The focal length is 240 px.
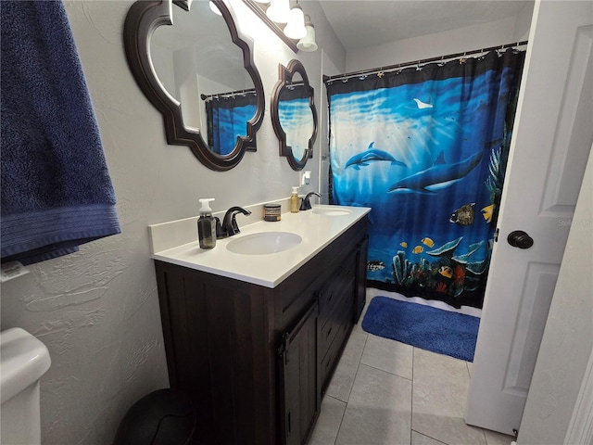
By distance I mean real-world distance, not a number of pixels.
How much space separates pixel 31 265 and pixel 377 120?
2.17 metres

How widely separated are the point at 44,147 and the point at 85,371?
65cm

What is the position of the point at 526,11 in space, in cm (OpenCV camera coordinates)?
(169, -155, 176)

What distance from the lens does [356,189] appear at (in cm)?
218

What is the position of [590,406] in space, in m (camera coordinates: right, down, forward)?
(0.75, 0.47, 0.61)

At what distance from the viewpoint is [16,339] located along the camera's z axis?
1.65 ft

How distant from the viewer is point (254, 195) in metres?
1.35

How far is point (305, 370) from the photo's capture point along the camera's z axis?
92 centimetres

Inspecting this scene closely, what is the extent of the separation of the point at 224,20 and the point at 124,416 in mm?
1568

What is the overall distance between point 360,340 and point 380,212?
106 centimetres

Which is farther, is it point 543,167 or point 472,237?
point 472,237

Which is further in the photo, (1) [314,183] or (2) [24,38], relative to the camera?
(1) [314,183]

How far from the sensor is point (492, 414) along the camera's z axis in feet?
3.63

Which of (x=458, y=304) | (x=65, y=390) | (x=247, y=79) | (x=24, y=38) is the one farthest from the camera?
(x=458, y=304)

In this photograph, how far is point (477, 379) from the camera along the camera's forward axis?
3.60ft

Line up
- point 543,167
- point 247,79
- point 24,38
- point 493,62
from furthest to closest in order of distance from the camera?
point 493,62, point 247,79, point 543,167, point 24,38

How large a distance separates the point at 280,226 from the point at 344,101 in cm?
141

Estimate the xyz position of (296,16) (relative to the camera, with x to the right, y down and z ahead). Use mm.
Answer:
(-2, -1105, 1280)

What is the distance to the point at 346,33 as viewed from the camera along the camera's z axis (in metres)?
2.19

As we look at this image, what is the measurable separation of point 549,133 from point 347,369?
148 cm

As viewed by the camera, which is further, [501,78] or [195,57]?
[501,78]

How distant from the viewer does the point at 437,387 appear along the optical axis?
135cm

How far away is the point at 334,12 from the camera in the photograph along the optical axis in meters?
1.92
